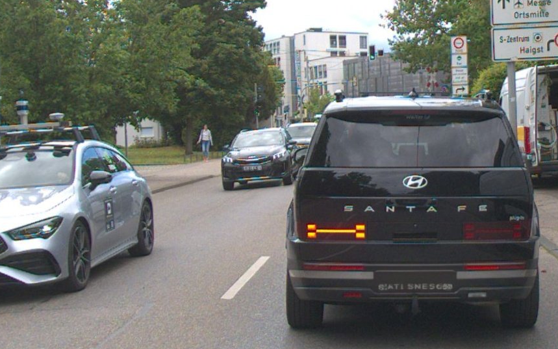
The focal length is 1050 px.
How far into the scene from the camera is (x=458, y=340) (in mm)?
7422

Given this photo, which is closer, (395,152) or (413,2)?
(395,152)

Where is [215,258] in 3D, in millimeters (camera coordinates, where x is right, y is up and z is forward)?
(-714, -918, 12380)

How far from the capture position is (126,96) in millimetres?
34521

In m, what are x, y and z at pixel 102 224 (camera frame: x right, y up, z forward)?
(-1.80, -0.48, 11.17)

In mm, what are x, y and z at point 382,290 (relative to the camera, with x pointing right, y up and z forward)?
(688, -737, 7004)

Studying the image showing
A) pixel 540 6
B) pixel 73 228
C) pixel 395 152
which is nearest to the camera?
pixel 395 152

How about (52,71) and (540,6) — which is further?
(52,71)

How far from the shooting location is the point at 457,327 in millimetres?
7801

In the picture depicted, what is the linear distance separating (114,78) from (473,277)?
26.6 metres

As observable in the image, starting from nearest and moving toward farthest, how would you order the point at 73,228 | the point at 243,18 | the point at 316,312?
the point at 316,312
the point at 73,228
the point at 243,18

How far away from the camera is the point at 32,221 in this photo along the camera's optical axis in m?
10.3

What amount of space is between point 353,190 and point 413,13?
55847mm

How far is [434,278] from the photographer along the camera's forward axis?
23.0 ft

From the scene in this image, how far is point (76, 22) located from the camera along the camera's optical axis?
35133 mm

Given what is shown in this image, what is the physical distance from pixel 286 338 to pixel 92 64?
26273 millimetres

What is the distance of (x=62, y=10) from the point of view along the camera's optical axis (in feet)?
109

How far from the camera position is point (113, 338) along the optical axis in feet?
26.0

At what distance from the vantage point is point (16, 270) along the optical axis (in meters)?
10.3

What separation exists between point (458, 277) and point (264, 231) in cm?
866

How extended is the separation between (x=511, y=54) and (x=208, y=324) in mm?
14989

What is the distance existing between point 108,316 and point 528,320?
342 centimetres

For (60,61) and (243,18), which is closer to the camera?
(60,61)
